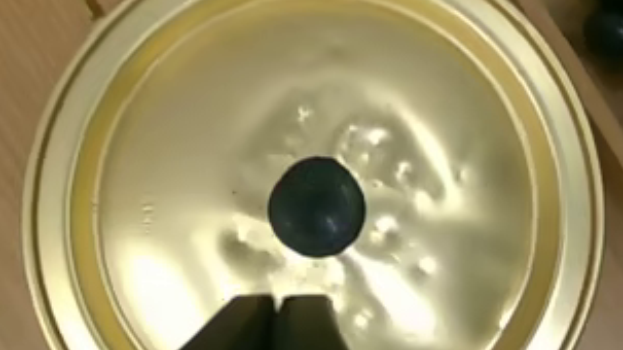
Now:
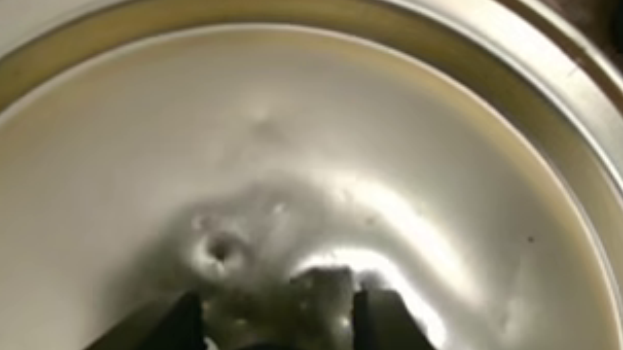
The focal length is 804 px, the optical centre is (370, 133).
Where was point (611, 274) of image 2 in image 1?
[537, 163]
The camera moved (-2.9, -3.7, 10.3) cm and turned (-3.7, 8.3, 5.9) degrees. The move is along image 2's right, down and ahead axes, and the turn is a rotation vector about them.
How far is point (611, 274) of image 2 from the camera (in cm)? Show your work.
Same point in image 1: (537, 163)
Lens distortion: small
With the camera's turn undone = (537, 163) rotated by (3.7, -8.3, -5.9) degrees = (418, 100)
Disparity in x = 418 - 611 = -193 px
Pixels from centre = 418 - 370 = 48 px
Depth = (focal length · move right - pixels from centre · move ahead) / disparity = (804 · (-2.9) - 48 · 10.3) / (-193) = (-2331.6 - 494.4) / (-193) = -2826 / (-193) = 14.6 cm
